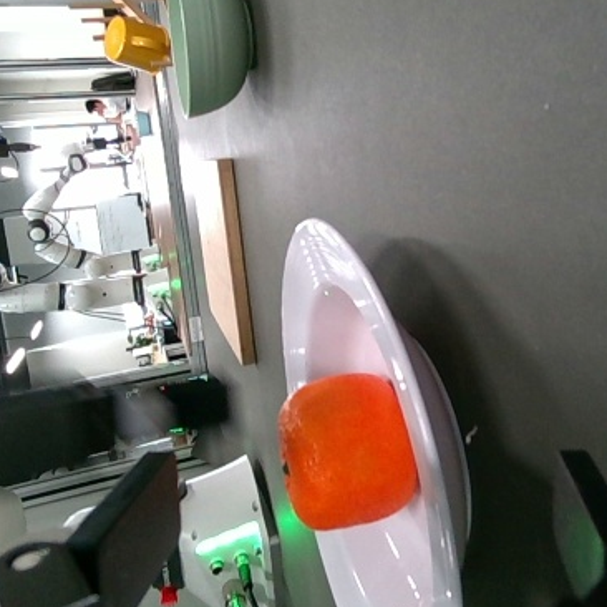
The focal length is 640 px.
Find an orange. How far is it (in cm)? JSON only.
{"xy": [345, 438], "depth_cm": 25.4}
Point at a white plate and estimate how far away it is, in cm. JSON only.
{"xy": [393, 576], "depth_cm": 29.9}
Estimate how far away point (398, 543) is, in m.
0.30
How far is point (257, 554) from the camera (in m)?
0.79
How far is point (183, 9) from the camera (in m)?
0.47
